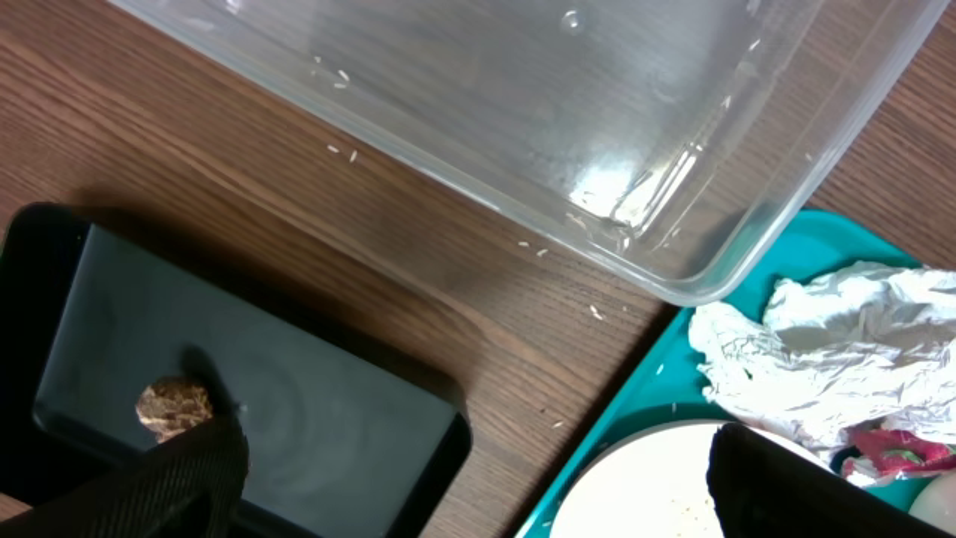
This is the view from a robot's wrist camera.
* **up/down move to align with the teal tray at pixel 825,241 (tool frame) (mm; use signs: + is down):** 30
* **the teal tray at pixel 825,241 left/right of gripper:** right
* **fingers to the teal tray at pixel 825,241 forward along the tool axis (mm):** 175
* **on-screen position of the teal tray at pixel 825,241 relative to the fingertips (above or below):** above
